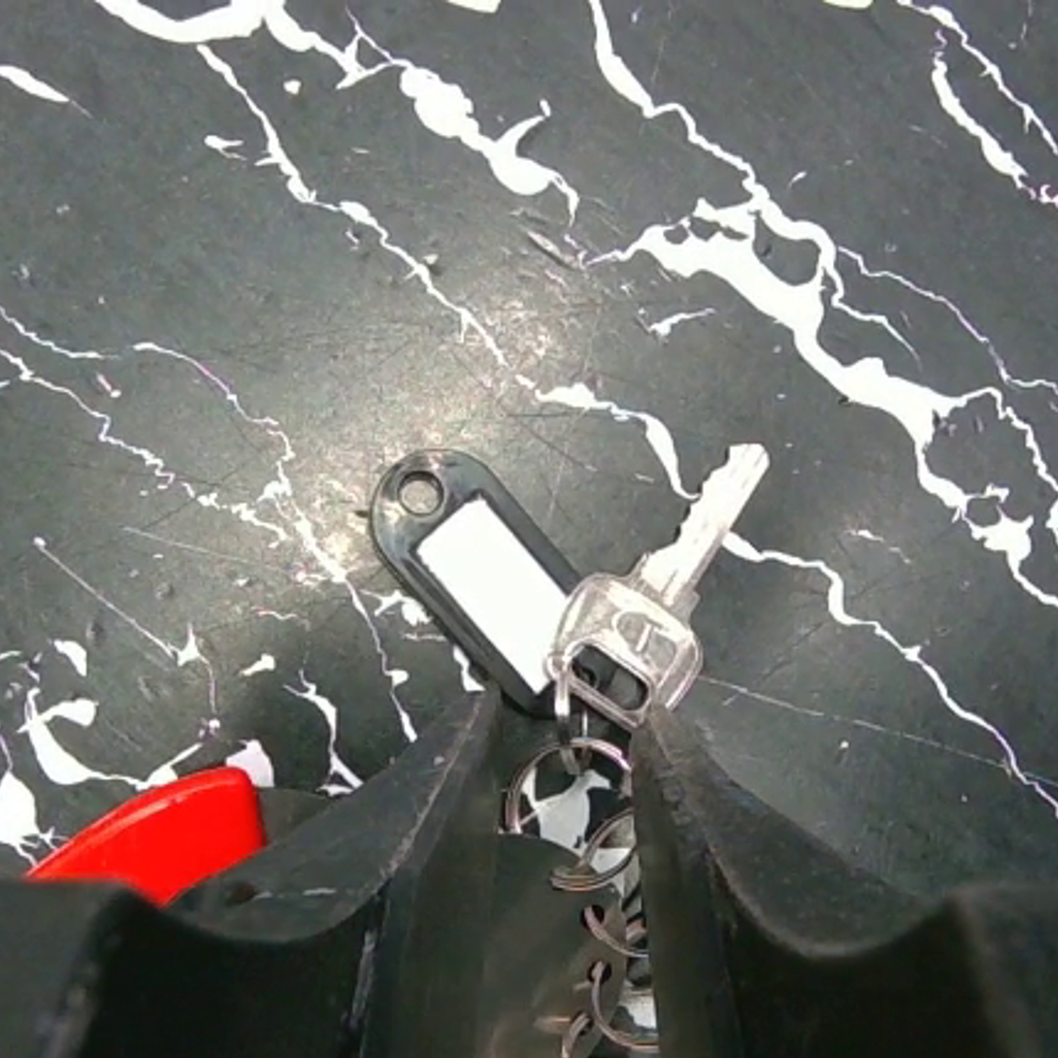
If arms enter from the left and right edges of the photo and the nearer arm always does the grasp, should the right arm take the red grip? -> no
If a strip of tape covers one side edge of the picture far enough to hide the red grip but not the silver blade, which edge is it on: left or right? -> left
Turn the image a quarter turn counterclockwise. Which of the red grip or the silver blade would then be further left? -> the silver blade
